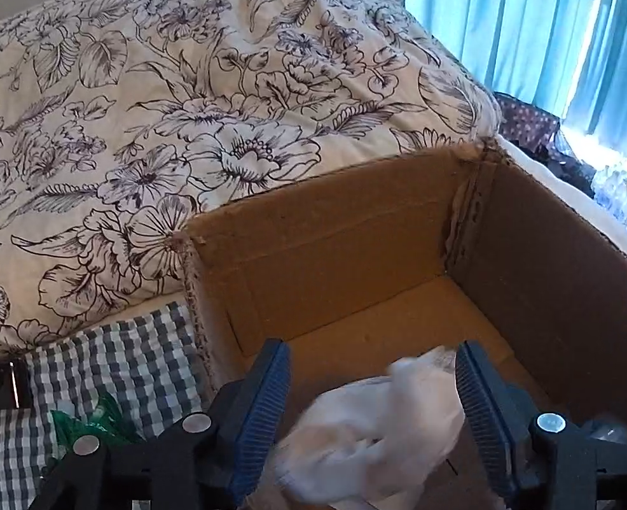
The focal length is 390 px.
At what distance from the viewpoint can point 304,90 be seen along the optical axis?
42.0 centimetres

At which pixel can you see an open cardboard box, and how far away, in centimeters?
(323, 220), 25.1 centimeters

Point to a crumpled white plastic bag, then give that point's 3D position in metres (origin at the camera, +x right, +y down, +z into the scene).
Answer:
(381, 443), at (0.026, 0.080, 0.151)

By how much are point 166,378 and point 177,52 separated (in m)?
0.411

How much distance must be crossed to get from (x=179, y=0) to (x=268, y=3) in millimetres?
146

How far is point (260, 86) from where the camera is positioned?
17.11 inches

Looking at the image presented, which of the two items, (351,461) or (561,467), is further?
(351,461)

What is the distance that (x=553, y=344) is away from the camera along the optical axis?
0.821ft

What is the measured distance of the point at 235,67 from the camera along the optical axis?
443 millimetres

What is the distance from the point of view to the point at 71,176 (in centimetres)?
37.0

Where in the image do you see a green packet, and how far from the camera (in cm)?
(88, 424), 25.2 cm

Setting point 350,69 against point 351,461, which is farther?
point 350,69

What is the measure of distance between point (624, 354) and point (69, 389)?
448mm

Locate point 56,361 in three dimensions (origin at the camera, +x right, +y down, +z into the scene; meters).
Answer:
(-0.256, 0.103, 0.316)

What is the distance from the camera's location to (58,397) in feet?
0.965

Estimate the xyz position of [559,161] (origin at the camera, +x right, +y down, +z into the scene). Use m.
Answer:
(1.132, -0.442, 1.534)

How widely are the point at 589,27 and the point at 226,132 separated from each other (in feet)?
6.876

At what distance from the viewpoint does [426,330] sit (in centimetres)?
32.1

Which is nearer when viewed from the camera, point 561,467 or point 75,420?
point 561,467

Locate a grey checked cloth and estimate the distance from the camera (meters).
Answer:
(133, 367), 0.317 meters

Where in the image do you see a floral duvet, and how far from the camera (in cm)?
(133, 99), 44.3 cm

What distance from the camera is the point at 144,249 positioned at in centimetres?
34.3
